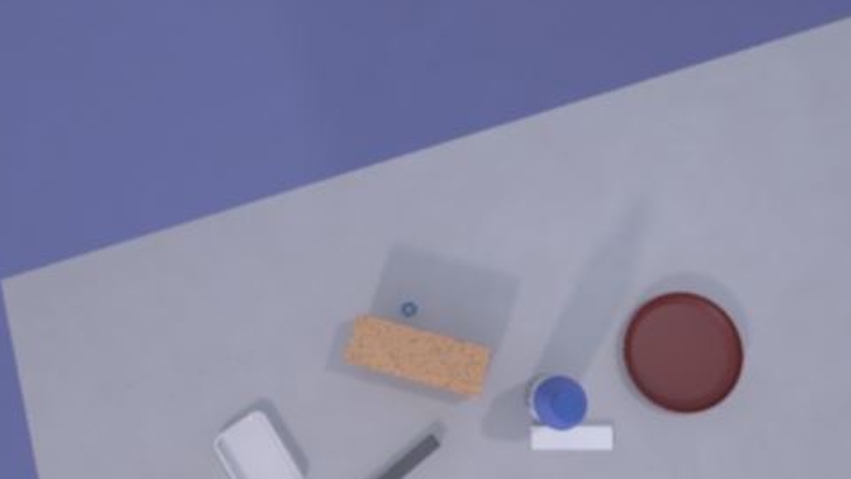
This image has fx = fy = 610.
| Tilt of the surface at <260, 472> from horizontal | 0 degrees |
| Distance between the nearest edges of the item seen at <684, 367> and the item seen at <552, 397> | 71 mm |
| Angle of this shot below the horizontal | 78 degrees |
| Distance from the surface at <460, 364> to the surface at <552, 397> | 124 mm |
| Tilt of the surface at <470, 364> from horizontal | 0 degrees |
